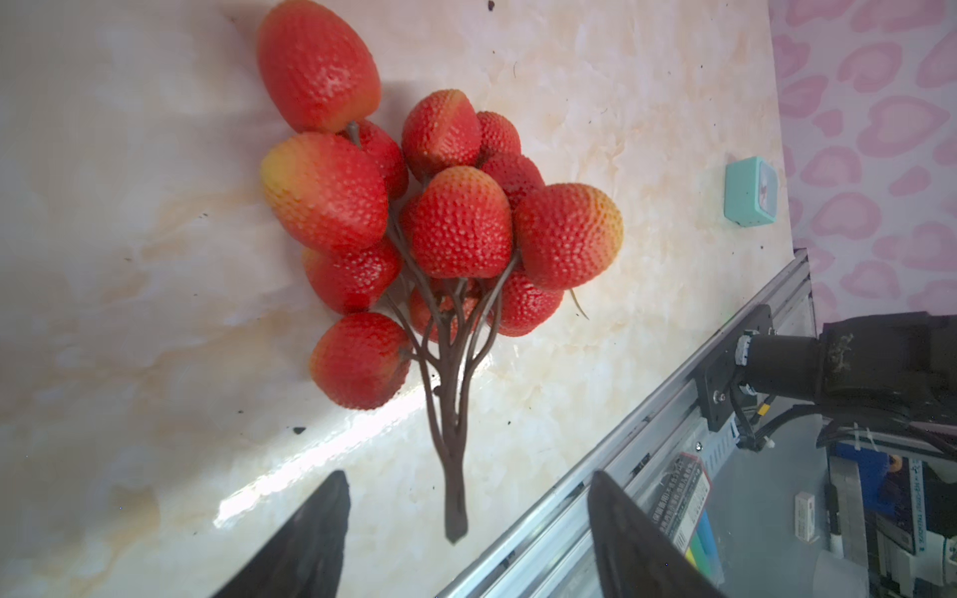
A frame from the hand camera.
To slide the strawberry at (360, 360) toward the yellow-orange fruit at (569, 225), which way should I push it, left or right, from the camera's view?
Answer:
right
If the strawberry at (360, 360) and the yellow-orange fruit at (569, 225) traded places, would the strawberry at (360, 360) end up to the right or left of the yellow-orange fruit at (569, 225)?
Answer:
right
